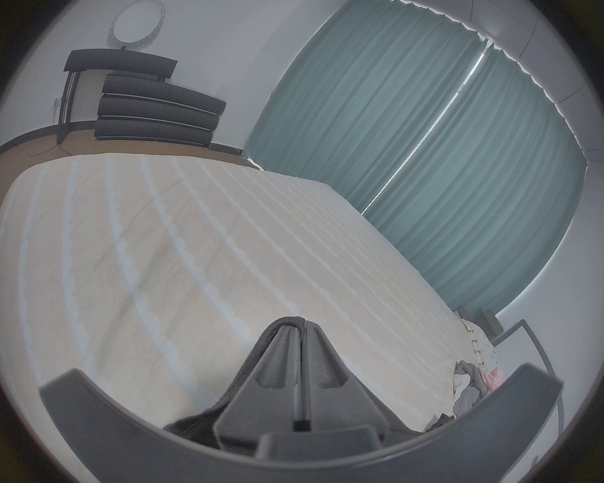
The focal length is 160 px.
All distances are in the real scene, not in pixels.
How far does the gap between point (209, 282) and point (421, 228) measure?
145.9 cm

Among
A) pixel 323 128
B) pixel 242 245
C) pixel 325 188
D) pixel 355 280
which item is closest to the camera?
pixel 242 245

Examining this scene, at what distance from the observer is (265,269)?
25.7 centimetres

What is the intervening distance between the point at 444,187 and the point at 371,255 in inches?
40.93

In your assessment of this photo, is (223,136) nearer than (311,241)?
No

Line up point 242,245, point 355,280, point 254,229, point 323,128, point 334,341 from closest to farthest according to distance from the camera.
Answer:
point 334,341 < point 242,245 < point 254,229 < point 355,280 < point 323,128

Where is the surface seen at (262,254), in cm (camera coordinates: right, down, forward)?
(-6.7, 2.4, 27.9)

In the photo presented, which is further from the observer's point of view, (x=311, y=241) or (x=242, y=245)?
(x=311, y=241)

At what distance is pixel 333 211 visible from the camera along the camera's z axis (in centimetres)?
74.2

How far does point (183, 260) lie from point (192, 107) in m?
1.809

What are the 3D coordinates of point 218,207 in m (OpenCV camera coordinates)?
(-0.163, -0.066, 0.300)

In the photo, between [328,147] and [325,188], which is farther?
[328,147]

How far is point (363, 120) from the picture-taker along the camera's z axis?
1.170 meters

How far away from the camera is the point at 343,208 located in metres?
0.903

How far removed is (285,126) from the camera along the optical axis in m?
1.558

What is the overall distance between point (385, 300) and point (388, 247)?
56.1cm

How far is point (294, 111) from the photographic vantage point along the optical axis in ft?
4.774

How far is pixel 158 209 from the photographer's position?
208mm

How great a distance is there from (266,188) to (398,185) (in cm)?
115.9

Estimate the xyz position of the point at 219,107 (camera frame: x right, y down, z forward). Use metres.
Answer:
(-0.835, -1.363, 1.268)

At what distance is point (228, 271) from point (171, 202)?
167mm

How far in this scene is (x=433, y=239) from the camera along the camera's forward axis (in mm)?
1100

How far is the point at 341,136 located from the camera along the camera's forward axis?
1.309 meters
